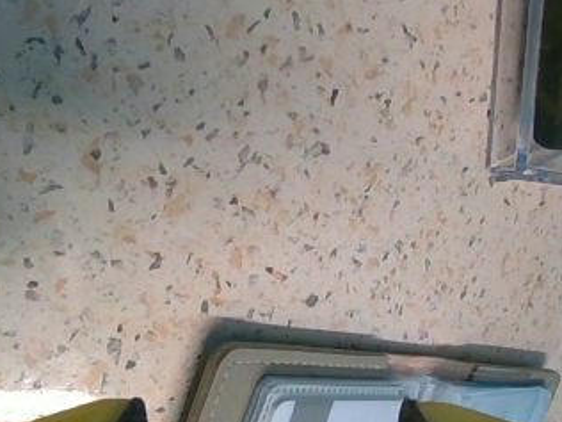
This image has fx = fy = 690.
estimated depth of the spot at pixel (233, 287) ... 14.8 centimetres
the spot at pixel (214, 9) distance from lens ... 12.6 centimetres
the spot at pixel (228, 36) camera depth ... 13.0 centimetres
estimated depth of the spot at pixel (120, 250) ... 12.8 centimetres
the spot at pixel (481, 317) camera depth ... 21.8 centimetres
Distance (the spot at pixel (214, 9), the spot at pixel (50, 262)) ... 5.4 centimetres
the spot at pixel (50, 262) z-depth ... 12.0 centimetres
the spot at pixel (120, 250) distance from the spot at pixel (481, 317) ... 13.1 centimetres
